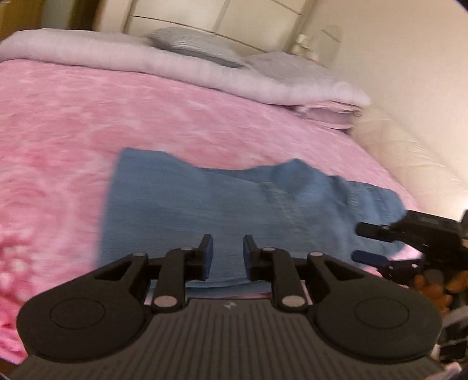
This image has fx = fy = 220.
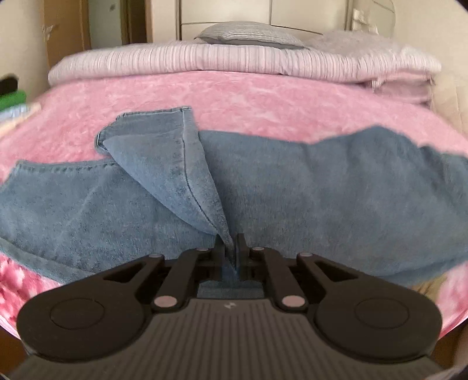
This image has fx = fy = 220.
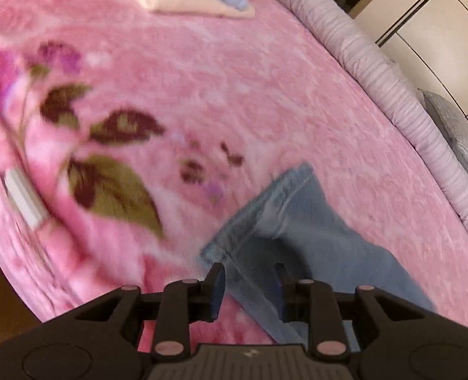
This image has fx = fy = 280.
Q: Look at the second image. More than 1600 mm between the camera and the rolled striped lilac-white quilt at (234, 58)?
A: No.
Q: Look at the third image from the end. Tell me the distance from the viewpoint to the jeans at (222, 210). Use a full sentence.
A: The depth of the jeans at (222, 210) is 278 mm.
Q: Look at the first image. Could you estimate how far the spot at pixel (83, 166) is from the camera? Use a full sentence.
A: The depth of the spot at pixel (83, 166) is 252 mm.
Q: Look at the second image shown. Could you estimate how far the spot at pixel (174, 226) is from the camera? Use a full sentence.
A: The image puts the spot at pixel (174, 226) at a depth of 184 mm.
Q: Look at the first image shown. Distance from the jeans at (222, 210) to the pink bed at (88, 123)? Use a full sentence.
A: distance from the pink bed at (88, 123) to the jeans at (222, 210) is roughly 300 mm
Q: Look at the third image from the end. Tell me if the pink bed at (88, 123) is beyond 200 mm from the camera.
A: Yes.
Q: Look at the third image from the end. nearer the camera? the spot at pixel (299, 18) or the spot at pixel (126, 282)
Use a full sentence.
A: Between the spot at pixel (126, 282) and the spot at pixel (299, 18), the nearer to the camera turns out to be the spot at pixel (126, 282).
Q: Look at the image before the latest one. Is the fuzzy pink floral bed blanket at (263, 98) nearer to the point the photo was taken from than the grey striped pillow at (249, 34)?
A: Yes.
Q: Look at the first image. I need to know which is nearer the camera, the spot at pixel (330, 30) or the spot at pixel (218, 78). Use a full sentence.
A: Of the spot at pixel (330, 30) and the spot at pixel (218, 78), nearest the camera position is the spot at pixel (218, 78).
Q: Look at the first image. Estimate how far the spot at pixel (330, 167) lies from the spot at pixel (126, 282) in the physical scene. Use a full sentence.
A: The spot at pixel (126, 282) and the spot at pixel (330, 167) sit about 699 mm from each other.
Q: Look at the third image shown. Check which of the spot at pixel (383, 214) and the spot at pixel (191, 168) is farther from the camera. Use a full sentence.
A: Measured from the camera, the farther of the spot at pixel (383, 214) and the spot at pixel (191, 168) is the spot at pixel (383, 214).
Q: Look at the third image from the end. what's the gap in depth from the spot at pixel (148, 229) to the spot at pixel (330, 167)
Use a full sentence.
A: The range offset of the spot at pixel (330, 167) beyond the spot at pixel (148, 229) is 439 mm.
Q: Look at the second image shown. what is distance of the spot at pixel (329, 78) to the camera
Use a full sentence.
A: The range from the camera to the spot at pixel (329, 78) is 714 mm.
